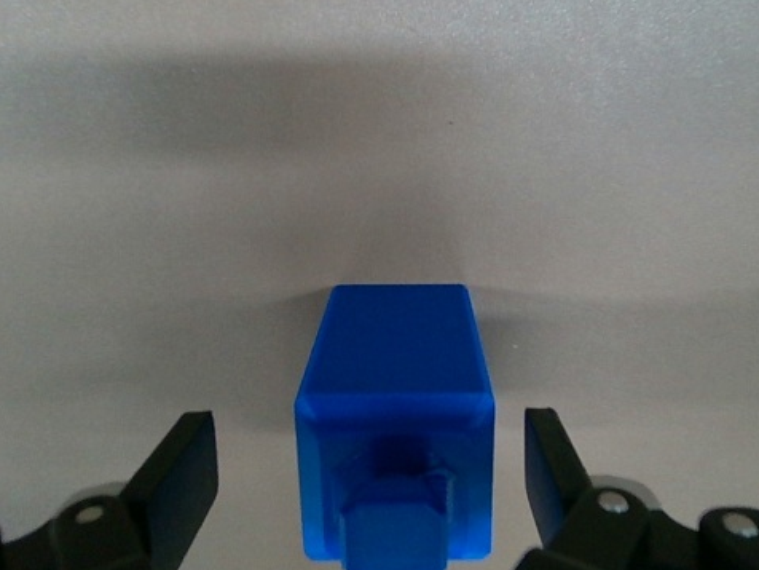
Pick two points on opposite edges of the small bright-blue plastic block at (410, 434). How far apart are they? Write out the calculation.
Real span ≈ 4.6 cm
Endpoints: (295, 434), (493, 434)
Span in pixels = 493 - 295 = 198 px
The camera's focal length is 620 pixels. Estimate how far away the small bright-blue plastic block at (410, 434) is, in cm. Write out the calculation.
Depth = focal length * real span / span in pixels = 620 * 4.6 / 198 = 14.4 cm
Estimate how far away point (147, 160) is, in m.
0.196
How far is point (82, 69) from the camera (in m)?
0.189
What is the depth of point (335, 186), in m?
0.197
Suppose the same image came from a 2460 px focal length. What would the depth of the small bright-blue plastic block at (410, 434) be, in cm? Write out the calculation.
Depth = focal length * real span / span in pixels = 2460 * 4.6 / 198 = 57.2 cm
